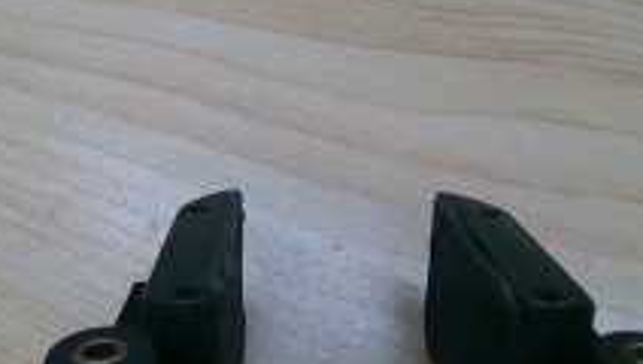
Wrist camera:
### Please report the distance between the lens and the surface at (162, 107). A rough figure will do. Tell me briefly.
The camera is 13cm from the surface at (162, 107).

### distance from camera to the surface at (83, 98)? A rough figure will do. Tell me briefly.
Maybe 13cm.

### Camera-to-surface at (338, 174) range? A rough figure will do. Tell me briefly.
About 13cm from the camera.

### Which one is less deep in the scene, the surface at (83, 292) or the surface at (304, 113)? Tell me briefly.
It looks like the surface at (83, 292) is nearer.

### Please report the distance between the lens and the surface at (28, 180). A rough figure will do. Tell me briefly.
Around 12cm.

### Estimate the distance between the camera and the surface at (520, 356). A rough figure will do. Tell me briefly.
Roughly 7cm from the viewpoint.

### Estimate the true distance between the surface at (338, 174) and the surface at (520, 356). A rough figure will do. Tell me briefly.
They're about 6cm apart.

